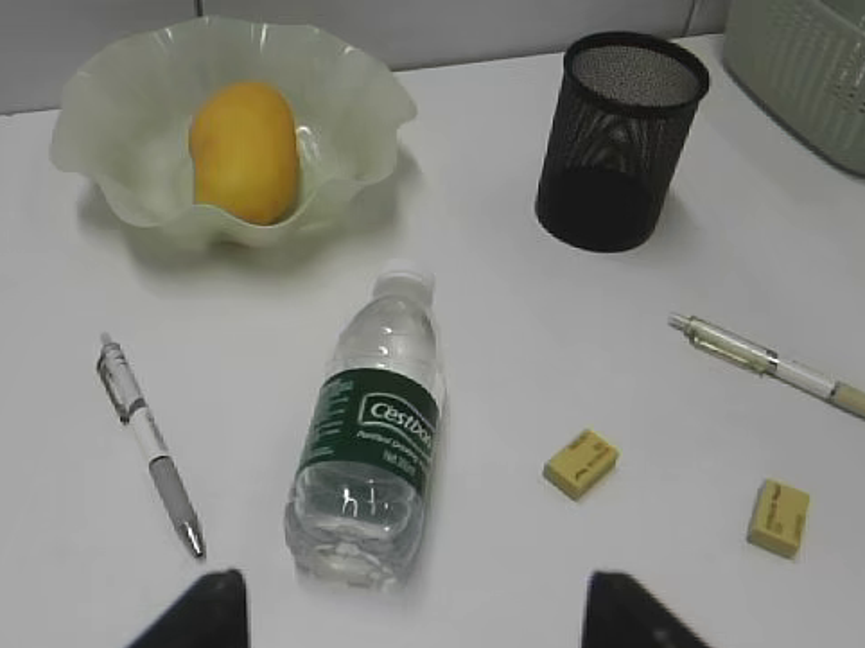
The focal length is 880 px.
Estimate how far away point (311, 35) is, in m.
0.586
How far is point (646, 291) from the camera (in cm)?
52.1
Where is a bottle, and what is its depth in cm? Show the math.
Pixel: (354, 512)
Opposite edges: (316, 408), (435, 437)
Span in pixels = √((435 - 316)² + (437 - 408)²) = 122 px
Physical span ≈ 5.4 cm
Depth = focal length · physical span / span in pixels = 880 · 5.4 / 122 = 39.0 cm
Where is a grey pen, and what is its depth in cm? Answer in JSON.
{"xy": [119, 381], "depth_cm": 45.5}
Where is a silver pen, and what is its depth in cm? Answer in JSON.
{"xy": [706, 336], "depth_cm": 48.7}
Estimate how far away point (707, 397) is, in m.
0.468
